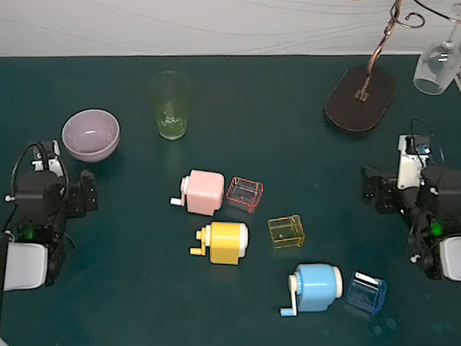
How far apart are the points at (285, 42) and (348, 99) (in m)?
0.200
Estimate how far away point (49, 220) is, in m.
0.759
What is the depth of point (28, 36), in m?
1.235
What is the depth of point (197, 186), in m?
0.934
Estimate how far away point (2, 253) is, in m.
0.512
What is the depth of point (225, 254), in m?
0.891
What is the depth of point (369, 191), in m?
0.902
